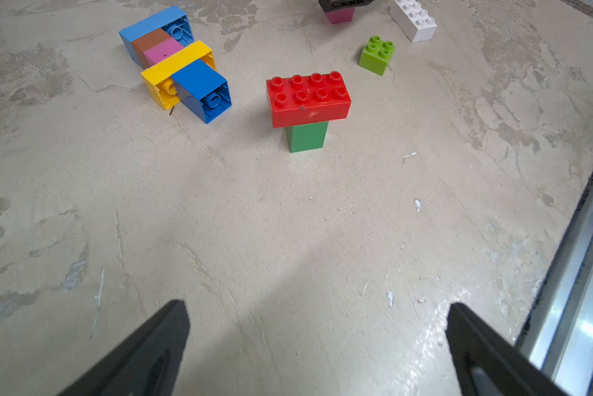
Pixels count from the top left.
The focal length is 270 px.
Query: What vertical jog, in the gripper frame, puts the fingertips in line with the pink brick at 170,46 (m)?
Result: The gripper should go 0.064 m up.
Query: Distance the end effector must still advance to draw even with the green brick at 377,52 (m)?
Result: I'd say 0.258 m.
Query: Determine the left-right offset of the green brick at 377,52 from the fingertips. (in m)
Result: About 0.063 m to the right, I think.
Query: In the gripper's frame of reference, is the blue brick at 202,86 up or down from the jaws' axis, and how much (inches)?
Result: You'd move 1.5 in up.
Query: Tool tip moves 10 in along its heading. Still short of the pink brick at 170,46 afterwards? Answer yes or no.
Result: no
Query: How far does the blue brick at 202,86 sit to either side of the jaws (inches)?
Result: Looks like 3.9 in to the left.
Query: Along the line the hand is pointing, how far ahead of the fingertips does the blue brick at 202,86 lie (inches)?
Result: Roughly 6.7 in ahead of the tips.
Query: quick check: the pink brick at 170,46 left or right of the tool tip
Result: Going by the photo, left.
